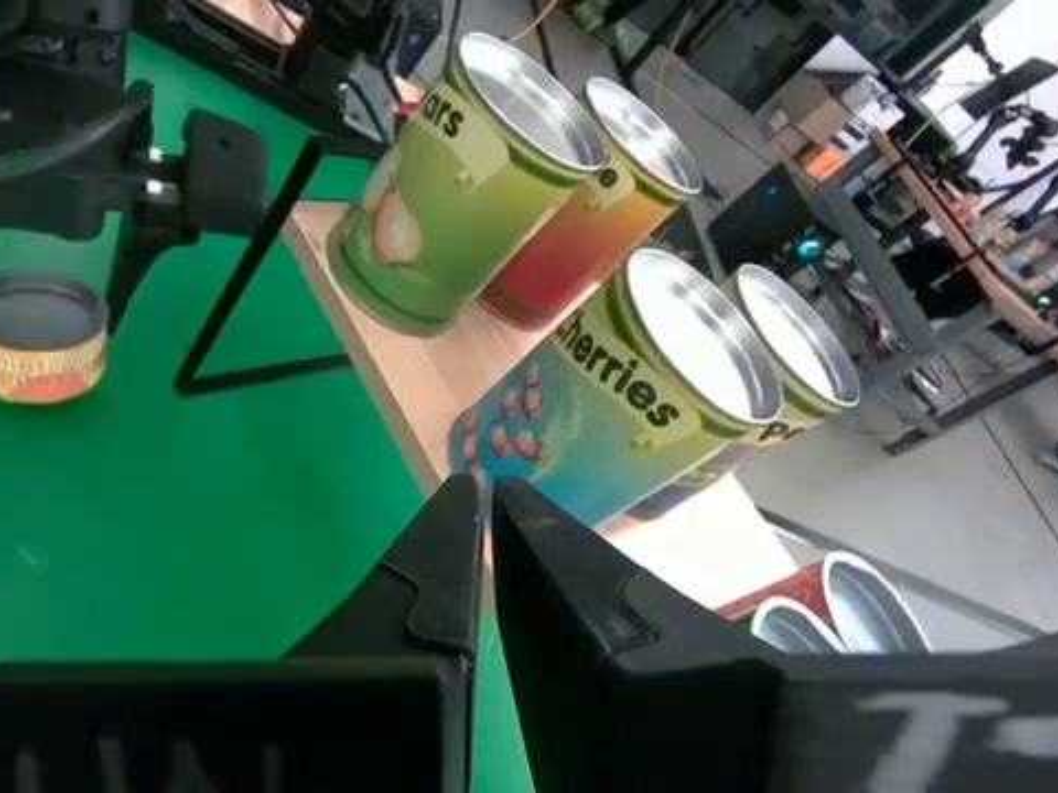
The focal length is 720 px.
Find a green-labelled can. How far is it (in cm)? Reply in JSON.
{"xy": [816, 371], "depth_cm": 28.2}
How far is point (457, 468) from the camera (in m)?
0.278
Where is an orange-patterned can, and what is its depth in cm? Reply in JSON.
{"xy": [31, 318], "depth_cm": 33.4}
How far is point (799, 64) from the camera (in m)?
4.834
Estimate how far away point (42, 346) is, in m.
0.328
